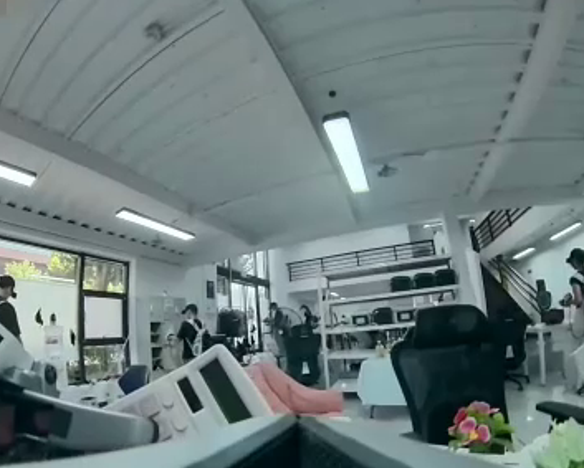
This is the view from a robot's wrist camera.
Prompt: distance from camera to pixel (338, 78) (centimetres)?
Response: 186.0 centimetres

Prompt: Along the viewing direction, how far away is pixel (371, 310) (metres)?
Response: 3.221 metres

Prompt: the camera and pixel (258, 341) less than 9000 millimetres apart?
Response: yes

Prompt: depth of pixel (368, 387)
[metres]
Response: 2.141 metres

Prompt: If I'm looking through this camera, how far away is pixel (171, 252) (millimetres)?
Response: 4584 millimetres

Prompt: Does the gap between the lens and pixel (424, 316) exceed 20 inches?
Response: yes

